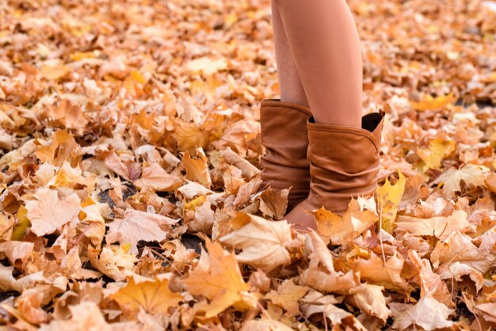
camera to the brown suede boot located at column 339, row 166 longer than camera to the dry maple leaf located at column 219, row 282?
Yes
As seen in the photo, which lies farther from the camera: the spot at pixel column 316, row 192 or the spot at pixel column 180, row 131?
The spot at pixel column 180, row 131
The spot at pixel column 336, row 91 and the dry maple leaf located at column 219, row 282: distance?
~0.41 metres
